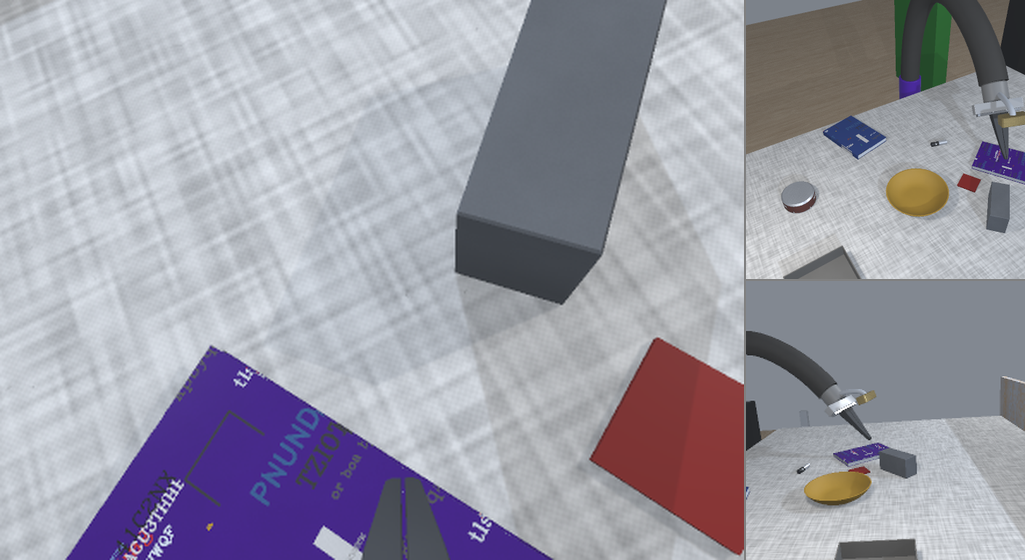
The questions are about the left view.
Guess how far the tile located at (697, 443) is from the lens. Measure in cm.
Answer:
16.2 centimeters
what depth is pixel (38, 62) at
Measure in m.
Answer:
0.267 meters
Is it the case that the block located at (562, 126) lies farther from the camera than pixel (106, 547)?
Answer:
No
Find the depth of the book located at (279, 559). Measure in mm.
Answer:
164 millimeters
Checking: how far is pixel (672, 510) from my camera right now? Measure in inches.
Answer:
6.2 inches
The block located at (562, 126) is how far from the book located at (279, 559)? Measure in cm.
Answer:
16.4 centimeters
